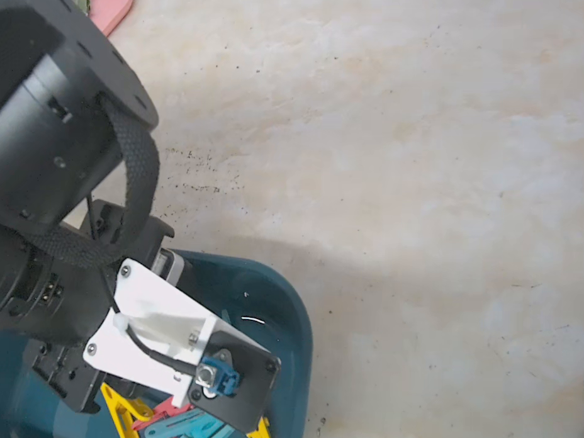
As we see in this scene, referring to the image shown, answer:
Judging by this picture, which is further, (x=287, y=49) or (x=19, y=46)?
(x=287, y=49)

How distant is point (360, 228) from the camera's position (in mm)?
330

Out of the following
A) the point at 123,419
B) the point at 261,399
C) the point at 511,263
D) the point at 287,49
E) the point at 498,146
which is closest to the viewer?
the point at 261,399

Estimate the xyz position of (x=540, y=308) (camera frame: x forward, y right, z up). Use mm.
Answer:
(296, 144, -51)

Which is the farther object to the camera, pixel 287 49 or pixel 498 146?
pixel 287 49

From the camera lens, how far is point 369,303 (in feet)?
1.003

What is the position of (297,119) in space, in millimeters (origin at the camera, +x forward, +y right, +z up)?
(383, 1, 80)

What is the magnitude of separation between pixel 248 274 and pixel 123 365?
0.319 feet

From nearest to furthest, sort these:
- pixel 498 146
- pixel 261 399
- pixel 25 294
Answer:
pixel 25 294 < pixel 261 399 < pixel 498 146

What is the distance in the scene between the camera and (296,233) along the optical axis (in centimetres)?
33.4

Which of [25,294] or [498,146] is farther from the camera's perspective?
[498,146]

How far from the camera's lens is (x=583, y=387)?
0.902ft

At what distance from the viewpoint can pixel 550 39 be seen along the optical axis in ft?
1.266

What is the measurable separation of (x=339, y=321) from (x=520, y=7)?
0.942 ft

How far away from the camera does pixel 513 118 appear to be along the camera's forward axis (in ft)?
1.174

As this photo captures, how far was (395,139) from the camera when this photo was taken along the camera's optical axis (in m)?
0.362

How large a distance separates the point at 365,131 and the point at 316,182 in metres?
0.057

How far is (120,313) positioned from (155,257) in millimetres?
38

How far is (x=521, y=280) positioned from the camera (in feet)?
0.997

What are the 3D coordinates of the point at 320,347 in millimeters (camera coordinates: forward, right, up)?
(295, 16, -82)

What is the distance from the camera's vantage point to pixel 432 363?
0.285m

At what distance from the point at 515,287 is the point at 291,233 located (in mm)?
144

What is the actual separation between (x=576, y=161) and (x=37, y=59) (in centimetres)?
34.2
